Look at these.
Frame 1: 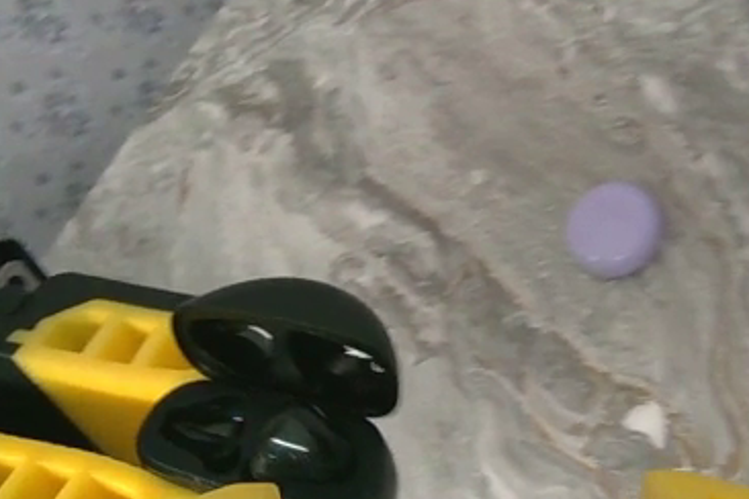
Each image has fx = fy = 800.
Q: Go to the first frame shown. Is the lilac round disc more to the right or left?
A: Right.
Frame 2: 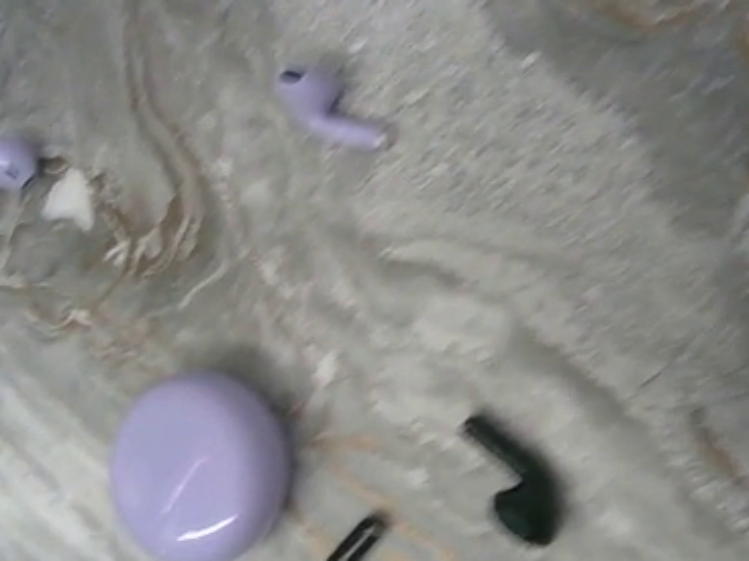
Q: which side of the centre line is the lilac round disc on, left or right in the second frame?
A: Left.
